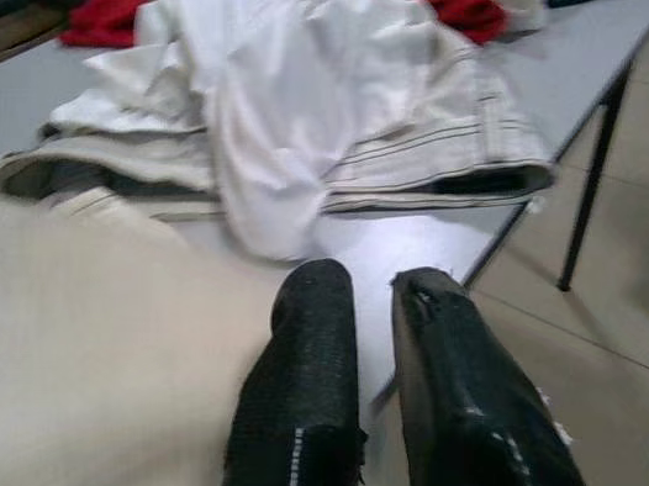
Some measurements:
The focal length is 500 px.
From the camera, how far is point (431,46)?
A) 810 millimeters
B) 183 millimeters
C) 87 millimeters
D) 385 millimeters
D
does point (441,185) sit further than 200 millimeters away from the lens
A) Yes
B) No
A
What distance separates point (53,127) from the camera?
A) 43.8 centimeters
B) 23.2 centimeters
A
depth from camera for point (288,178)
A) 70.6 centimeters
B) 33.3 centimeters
B
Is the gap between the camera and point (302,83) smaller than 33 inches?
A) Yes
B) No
A
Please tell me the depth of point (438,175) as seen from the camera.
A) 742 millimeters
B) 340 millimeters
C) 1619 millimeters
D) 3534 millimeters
B
